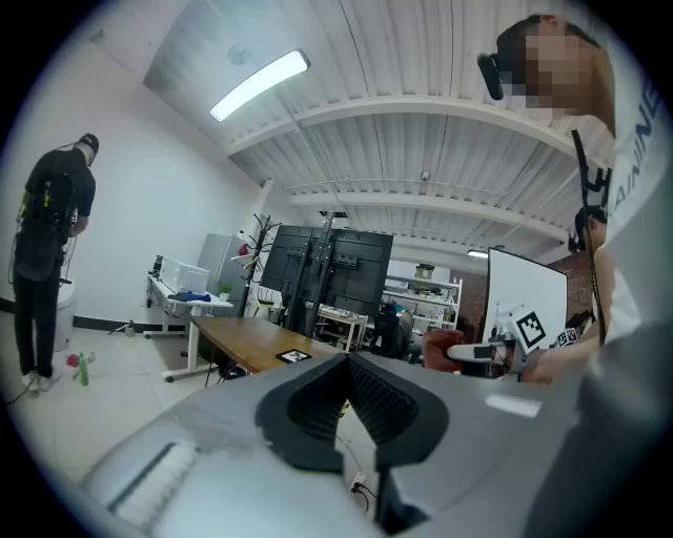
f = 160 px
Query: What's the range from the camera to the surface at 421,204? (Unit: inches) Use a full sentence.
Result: The surface at 421,204 is at a depth of 85.8in.
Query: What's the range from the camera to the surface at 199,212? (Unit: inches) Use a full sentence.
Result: The surface at 199,212 is at a depth of 67.7in.
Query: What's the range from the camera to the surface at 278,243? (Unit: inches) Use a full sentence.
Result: The surface at 278,243 is at a depth of 62.9in.
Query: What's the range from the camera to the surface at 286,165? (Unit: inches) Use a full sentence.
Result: The surface at 286,165 is at a depth of 88.8in.
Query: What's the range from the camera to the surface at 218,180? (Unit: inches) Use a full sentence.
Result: The surface at 218,180 is at a depth of 73.2in.
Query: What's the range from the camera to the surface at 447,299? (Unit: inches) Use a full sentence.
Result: The surface at 447,299 is at a depth of 125.1in.
